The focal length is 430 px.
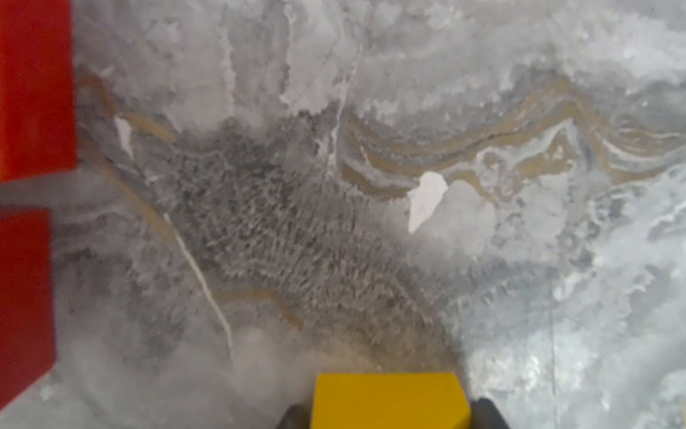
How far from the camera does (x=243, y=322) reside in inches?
3.89

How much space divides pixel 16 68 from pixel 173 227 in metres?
0.036

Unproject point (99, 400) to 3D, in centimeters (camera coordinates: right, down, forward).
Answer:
(-5.1, 3.7, 10.2)

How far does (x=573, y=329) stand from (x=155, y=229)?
95mm

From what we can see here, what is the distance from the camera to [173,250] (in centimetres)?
9.6

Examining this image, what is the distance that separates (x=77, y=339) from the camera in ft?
0.327

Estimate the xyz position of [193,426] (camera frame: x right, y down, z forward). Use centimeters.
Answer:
(-3.2, 4.3, 10.3)

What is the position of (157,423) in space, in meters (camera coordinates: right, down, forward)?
(-0.039, 0.042, 0.103)

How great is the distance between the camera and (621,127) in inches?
3.50

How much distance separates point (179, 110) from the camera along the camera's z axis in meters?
0.090

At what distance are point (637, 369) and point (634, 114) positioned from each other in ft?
0.186

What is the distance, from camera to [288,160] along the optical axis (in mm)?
92

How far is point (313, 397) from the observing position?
93 mm

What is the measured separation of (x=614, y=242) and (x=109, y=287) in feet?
0.362

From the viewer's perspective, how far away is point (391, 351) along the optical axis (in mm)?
100

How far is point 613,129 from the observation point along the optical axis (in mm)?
89

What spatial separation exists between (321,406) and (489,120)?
0.212 ft

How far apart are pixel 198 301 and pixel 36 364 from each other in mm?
31
